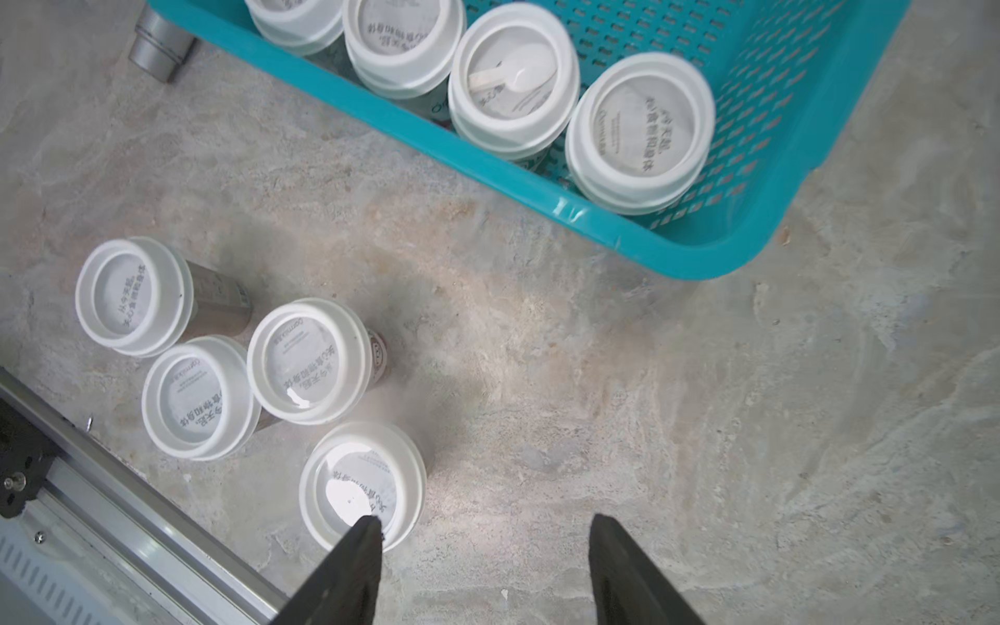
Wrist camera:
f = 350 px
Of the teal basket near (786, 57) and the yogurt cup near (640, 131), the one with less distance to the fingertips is the yogurt cup.
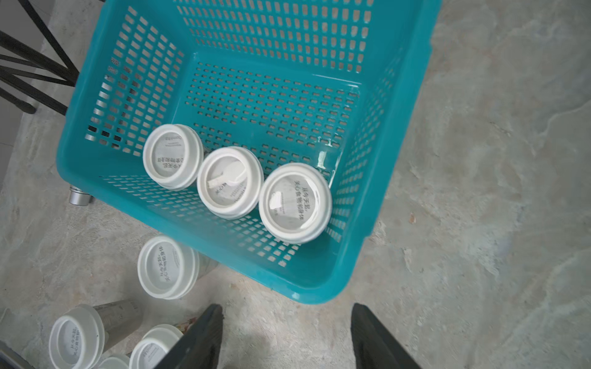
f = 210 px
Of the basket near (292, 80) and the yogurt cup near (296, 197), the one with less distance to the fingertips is the yogurt cup.
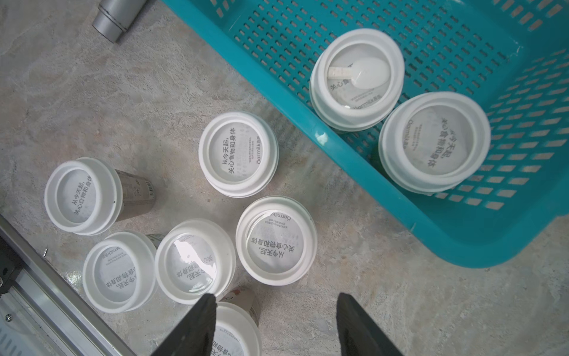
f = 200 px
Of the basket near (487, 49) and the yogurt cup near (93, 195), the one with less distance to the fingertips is the yogurt cup.
